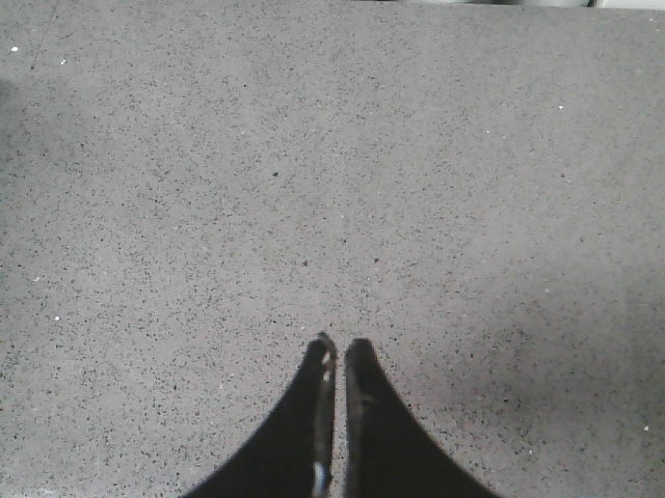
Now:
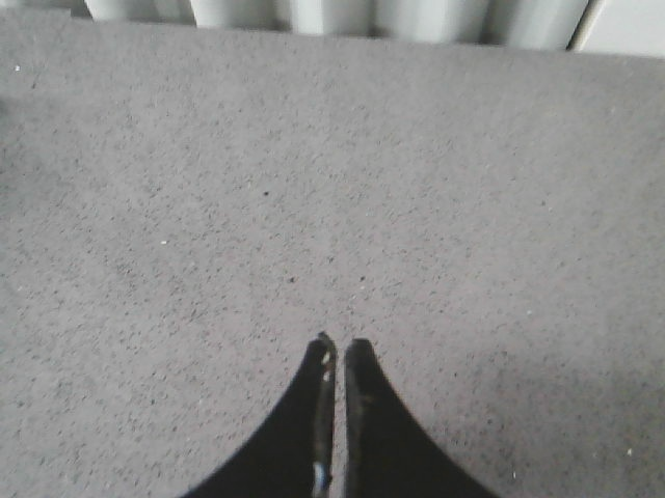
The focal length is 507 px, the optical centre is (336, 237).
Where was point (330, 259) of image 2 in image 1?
[343, 241]
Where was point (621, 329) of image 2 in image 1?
[641, 305]
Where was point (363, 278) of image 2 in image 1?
[377, 260]
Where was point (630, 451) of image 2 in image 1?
[647, 428]
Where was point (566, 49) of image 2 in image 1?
[588, 6]
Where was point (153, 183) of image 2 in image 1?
[161, 166]
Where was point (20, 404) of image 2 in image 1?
[48, 392]
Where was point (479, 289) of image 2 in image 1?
[495, 268]
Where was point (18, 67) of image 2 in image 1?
[15, 48]
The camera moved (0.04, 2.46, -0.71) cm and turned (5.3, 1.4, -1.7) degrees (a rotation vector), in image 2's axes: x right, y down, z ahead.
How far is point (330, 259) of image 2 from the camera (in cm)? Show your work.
In image 1: (343, 241)
Lens distortion: small
Corrected for the turn = (343, 241) rotated by (-5.3, -1.4, 1.7) degrees = (330, 288)
Parallax in y = 288 - 259 = 29 px
Pixels from centre = 288 - 237 = 51 px
Depth = (focal length · move down - pixels from centre · move ahead) / parallax = (507 · 2.46 - 51 · (-0.71)) / 29 = (1247.22 - (-36.21)) / 29 = 1283.43 / 29 = 44.3 cm
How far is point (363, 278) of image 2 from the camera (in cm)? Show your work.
In image 1: (377, 260)
Lens distortion: small
Corrected for the turn = (377, 260) rotated by (-5.3, -1.4, 1.7) degrees = (363, 308)
Parallax in y = 308 - 278 = 30 px
Pixels from centre = 308 - 237 = 71 px
Depth = (focal length · move down - pixels from centre · move ahead) / parallax = (507 · 2.46 - 71 · (-0.71)) / 30 = (1247.22 - (-50.41)) / 30 = 1297.63 / 30 = 43.3 cm
